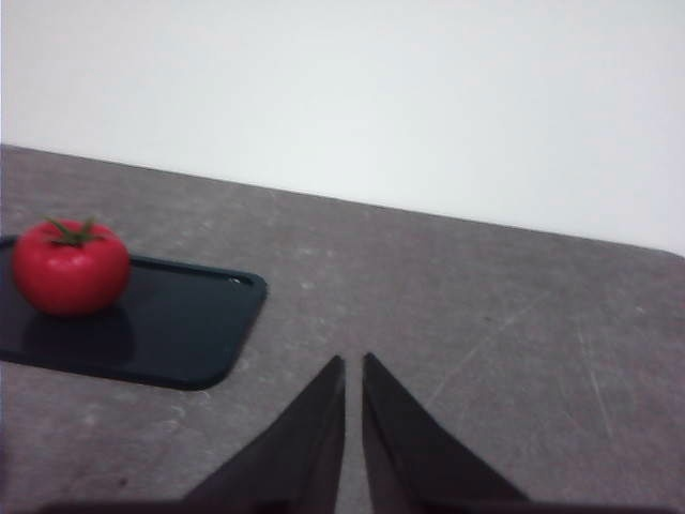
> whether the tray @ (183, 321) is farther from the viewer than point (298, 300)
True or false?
false
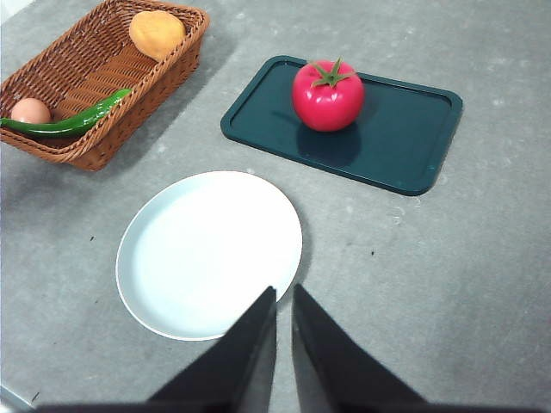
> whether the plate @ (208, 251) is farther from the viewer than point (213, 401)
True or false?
true
